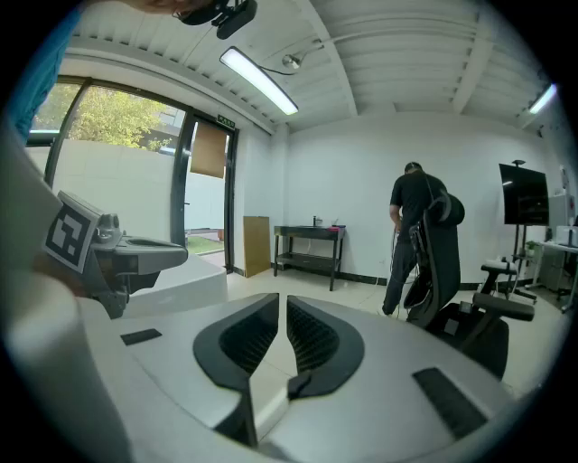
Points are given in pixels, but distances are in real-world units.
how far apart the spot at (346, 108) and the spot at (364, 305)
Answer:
It's about 2.924m.
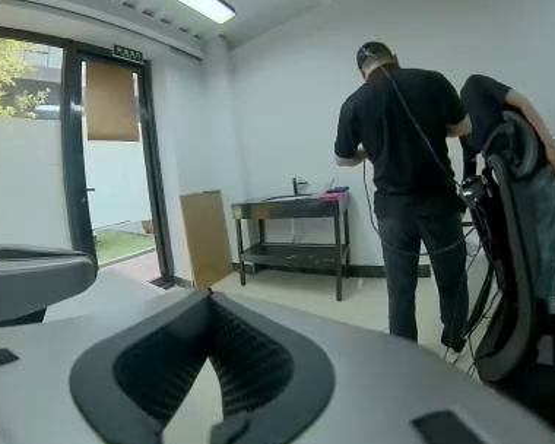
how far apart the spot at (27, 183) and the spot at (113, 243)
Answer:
It's about 0.933m.
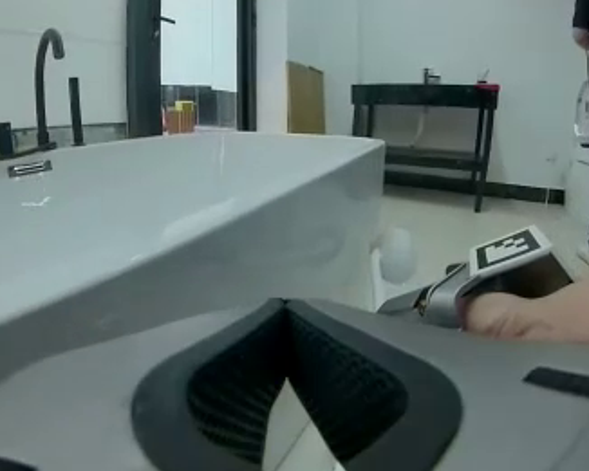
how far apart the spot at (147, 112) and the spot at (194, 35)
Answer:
It's about 0.600m.
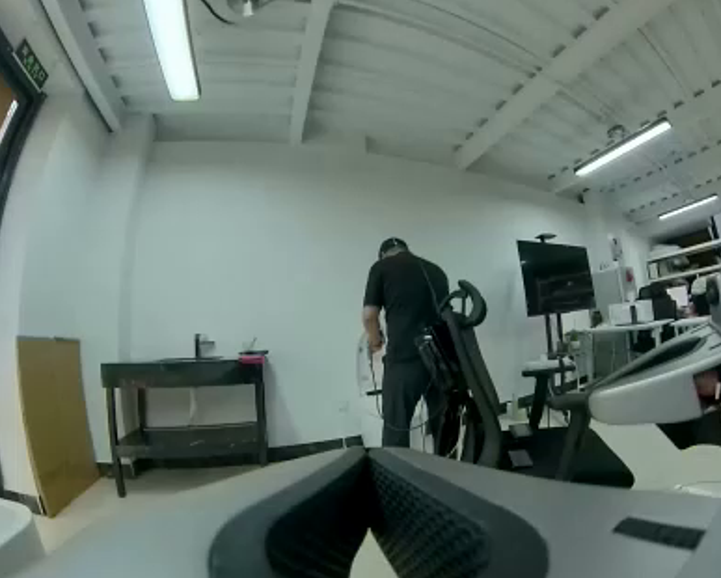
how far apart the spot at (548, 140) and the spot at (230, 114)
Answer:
It's about 3.395m.
